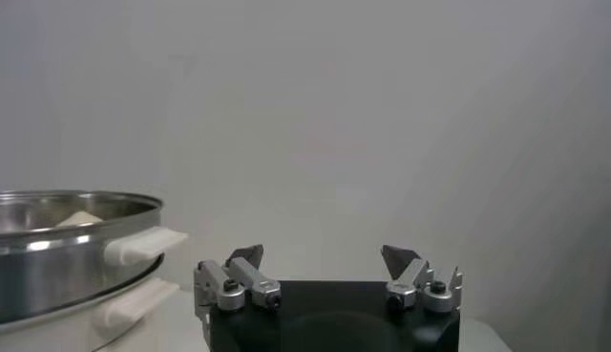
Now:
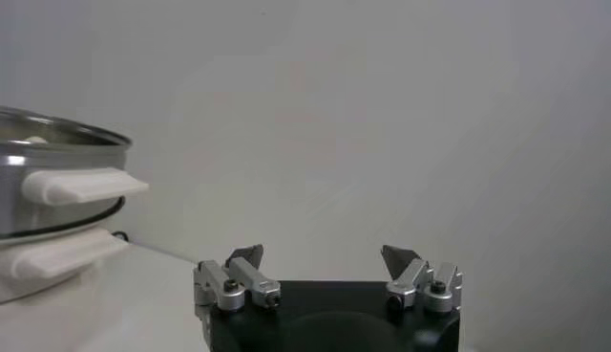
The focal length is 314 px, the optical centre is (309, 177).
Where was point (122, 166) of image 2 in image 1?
[160, 224]
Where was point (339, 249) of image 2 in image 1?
[347, 256]
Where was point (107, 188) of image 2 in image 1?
[164, 243]
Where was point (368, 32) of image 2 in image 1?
[336, 68]
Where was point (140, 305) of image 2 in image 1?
[187, 339]
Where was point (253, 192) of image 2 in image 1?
[263, 221]
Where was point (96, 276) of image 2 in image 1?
[153, 319]
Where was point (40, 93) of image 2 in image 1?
[55, 168]
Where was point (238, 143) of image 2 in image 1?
[242, 181]
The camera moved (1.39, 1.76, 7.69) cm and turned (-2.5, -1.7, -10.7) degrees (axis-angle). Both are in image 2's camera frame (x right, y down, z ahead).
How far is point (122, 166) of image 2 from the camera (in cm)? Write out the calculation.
In image 1: (160, 224)
Lens distortion: small
Corrected for the turn = (160, 224) rotated by (2.5, 1.7, 10.7) degrees = (167, 183)
Parallax in x = 167 − 122 = 45 px
Pixels from centre = 167 − 309 = -142 px
Depth = (focal length × move right − pixels from centre × move ahead) / parallax = (314 × 1.39 − (-142) × 7.69) / 45 = (436.46 − (-1091.98)) / 45 = 1528.44 / 45 = 34.0 cm
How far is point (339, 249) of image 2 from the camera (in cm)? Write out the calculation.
In image 1: (347, 256)
Lens distortion: small
Corrected for the turn = (347, 256) rotated by (2.5, 1.7, 10.7) degrees = (342, 248)
Parallax in x = 342 − 339 = 3 px, too small to triangulate
Estimated depth ≈ 53.5 cm
